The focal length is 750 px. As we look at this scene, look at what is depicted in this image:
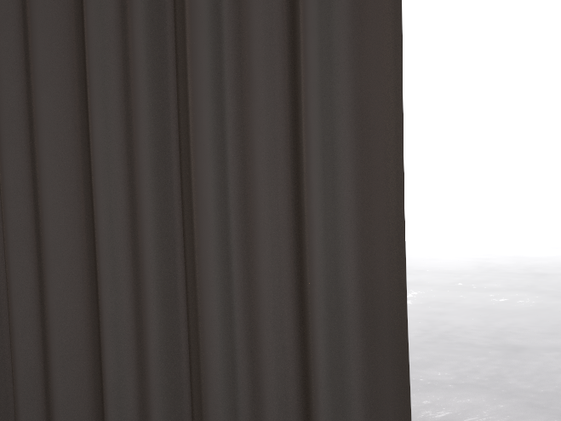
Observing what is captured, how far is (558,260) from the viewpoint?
6.23 meters

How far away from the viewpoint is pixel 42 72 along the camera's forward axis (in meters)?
0.75

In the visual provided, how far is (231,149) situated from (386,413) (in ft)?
0.90

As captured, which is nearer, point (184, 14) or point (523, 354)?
point (184, 14)

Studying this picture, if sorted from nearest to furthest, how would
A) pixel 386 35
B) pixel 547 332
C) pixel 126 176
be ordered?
1. pixel 386 35
2. pixel 126 176
3. pixel 547 332

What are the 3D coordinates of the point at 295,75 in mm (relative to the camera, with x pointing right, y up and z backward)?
(13, 116, -650)

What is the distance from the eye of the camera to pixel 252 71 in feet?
2.21

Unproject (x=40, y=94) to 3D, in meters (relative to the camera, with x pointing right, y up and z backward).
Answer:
(-0.24, 0.11, -0.75)

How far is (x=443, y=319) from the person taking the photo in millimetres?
4286

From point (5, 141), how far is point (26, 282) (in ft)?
0.48

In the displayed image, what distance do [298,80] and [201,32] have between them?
0.34 feet

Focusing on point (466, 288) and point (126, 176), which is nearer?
point (126, 176)

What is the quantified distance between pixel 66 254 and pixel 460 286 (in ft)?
15.4

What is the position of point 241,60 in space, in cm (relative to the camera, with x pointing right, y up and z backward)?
(-3, 13, -68)

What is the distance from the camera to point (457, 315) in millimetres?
4358

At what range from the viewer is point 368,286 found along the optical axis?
0.65m

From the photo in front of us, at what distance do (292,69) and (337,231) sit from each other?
147mm

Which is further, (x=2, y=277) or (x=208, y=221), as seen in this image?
(x=2, y=277)

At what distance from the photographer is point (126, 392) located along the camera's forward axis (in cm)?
76

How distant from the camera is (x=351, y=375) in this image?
67 centimetres

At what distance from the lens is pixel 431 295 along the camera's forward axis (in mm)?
4944

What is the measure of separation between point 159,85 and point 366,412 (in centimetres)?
36

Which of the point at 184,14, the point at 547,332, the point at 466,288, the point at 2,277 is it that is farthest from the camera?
the point at 466,288
